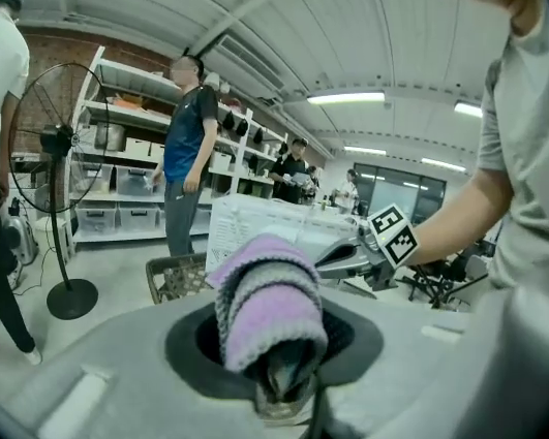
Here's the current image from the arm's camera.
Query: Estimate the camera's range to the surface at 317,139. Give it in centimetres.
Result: About 435 centimeters from the camera.
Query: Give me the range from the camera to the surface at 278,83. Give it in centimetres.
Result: Looks like 200 centimeters.
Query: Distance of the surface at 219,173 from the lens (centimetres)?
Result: Close to 196 centimeters.
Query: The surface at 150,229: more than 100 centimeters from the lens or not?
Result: yes
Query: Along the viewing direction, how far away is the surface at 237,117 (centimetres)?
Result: Looks like 187 centimeters.
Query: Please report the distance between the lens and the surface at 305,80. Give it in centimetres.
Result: Around 206 centimeters.
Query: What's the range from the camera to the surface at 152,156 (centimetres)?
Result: Roughly 130 centimeters from the viewpoint.
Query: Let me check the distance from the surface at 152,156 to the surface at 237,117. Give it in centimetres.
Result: I get 123 centimeters.
